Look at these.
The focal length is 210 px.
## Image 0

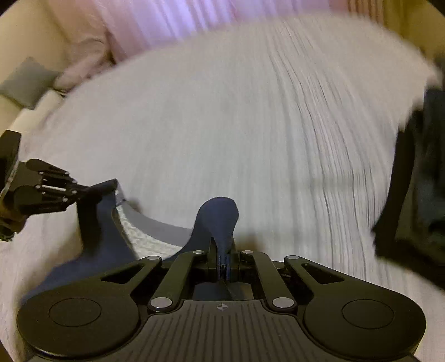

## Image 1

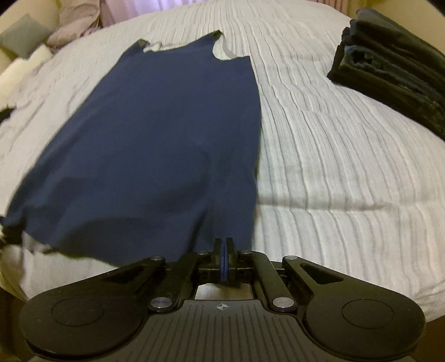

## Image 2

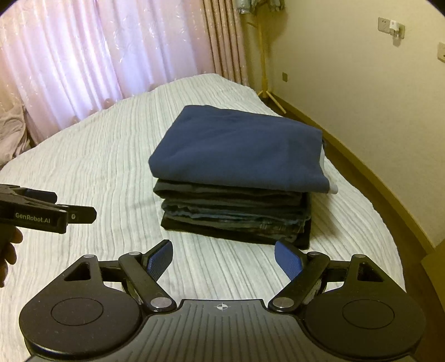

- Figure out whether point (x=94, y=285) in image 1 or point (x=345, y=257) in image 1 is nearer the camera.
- That would be point (x=94, y=285) in image 1.
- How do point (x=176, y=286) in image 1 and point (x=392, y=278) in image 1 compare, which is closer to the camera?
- The closer one is point (x=176, y=286) in image 1.
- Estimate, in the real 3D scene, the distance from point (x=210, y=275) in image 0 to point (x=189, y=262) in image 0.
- 0.012 meters or so.
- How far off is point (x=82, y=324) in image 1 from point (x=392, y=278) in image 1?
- Looks like 0.272 meters.
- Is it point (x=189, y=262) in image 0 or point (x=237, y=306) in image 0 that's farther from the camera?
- Point (x=189, y=262) in image 0 is further away.
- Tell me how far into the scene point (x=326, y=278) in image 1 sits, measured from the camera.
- Roughly 0.071 meters.
